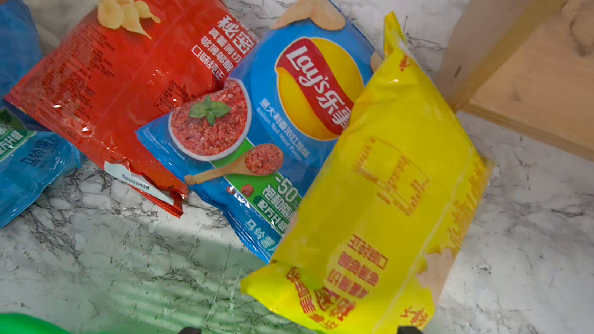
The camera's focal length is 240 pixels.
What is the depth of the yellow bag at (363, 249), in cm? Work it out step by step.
Real size ≈ 16.8 cm
Opposite edges: (318, 332), (445, 101)
Size in the image = √((445 − 318)² + (332 − 101)²) = 264 px
Distance = focal length × real size / size in the image = 240 × 16.8 / 264 = 15.3 cm
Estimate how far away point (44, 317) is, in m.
0.249
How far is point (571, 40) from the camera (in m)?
0.190
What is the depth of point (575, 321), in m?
0.223
